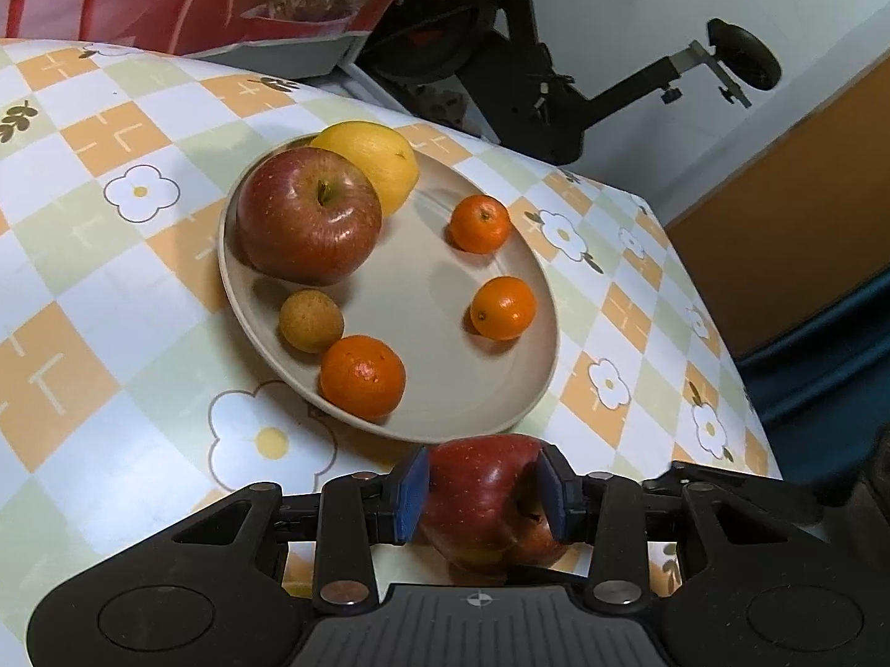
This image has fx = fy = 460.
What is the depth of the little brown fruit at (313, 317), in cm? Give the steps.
True size ≈ 2.7 cm
Edges: (285, 343), (333, 300)
Apparent size = √((333 − 285)² + (343 − 300)²) = 64 px
Distance from the camera = focal length × true size / apparent size = 460 × 2.7 / 64 = 19.4 cm
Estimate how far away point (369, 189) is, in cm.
19.3
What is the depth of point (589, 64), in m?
1.162
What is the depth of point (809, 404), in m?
0.693
